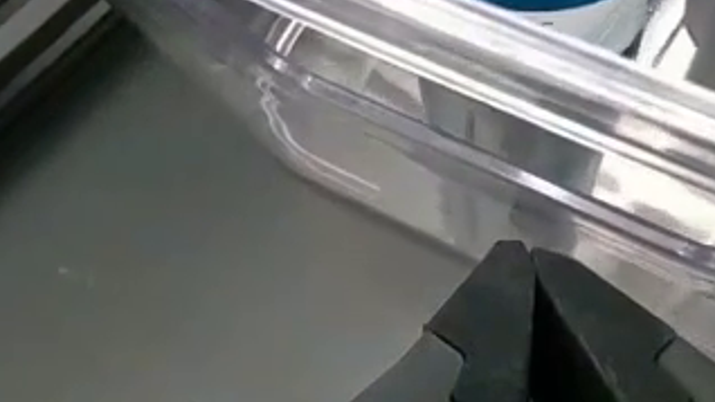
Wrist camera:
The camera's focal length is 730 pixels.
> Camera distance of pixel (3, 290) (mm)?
174
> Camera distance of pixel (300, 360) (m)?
0.156
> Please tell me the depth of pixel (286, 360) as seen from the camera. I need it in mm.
157
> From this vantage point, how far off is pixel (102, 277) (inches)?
6.7
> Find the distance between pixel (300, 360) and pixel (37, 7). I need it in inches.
3.9
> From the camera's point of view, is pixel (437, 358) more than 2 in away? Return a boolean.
True
